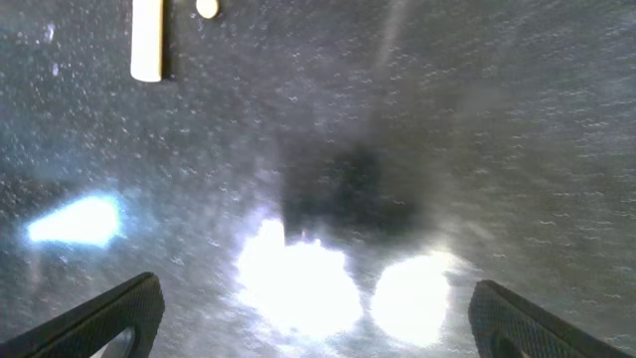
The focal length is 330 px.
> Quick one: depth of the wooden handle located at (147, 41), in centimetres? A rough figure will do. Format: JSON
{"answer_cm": 19}
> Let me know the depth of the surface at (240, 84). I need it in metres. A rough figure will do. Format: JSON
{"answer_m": 0.19}
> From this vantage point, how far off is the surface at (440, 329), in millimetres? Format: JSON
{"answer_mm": 191}
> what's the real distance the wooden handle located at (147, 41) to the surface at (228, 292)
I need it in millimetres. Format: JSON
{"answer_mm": 159}
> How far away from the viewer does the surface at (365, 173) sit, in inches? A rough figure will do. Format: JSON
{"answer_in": 7}
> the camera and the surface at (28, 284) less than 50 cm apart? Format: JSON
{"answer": true}
